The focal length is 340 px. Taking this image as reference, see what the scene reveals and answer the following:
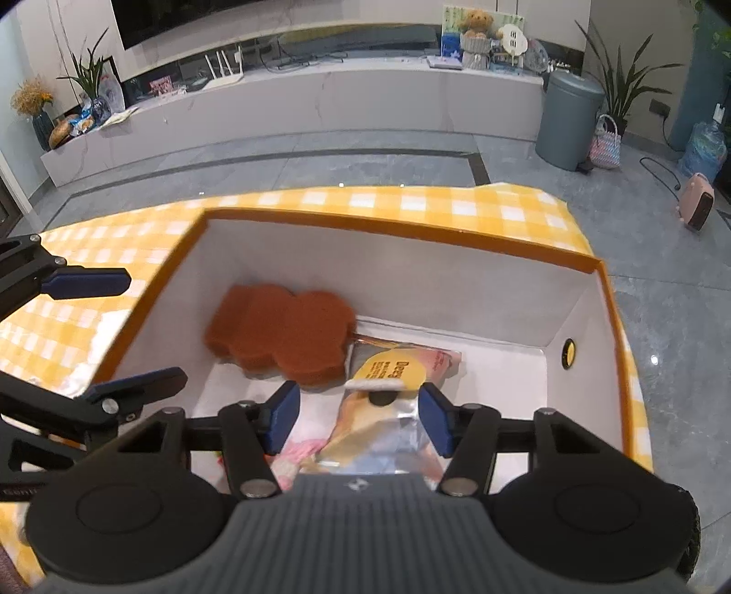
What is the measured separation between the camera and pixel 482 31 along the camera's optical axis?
1.060m

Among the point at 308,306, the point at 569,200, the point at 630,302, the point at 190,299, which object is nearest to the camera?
the point at 190,299

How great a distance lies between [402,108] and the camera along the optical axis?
1.293 metres

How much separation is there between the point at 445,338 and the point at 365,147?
1245mm

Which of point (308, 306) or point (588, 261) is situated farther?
point (308, 306)

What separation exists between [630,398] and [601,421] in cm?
2.4

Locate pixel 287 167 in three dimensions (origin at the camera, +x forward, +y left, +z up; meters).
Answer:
(1.265, 0.292, 0.565)

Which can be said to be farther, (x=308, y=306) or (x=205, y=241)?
(x=308, y=306)

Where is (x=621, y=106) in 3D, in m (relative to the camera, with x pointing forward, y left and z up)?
(1.060, -1.250, 0.976)

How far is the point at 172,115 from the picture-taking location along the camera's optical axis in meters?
1.335

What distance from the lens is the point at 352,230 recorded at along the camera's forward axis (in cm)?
21.1

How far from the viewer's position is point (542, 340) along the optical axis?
252 millimetres

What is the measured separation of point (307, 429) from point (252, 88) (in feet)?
5.045

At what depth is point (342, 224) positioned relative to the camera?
212 millimetres

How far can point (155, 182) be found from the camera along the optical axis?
1.363 m

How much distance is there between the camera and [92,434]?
95 mm

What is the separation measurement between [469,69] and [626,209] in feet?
2.855

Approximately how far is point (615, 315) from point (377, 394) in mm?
151

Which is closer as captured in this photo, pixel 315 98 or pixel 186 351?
pixel 186 351

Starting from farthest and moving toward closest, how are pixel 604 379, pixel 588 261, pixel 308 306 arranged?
pixel 308 306 > pixel 588 261 > pixel 604 379

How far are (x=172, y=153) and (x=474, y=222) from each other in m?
1.807

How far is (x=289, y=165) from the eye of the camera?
4.163 feet

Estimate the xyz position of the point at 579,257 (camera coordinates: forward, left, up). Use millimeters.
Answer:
(181, -136, 32)
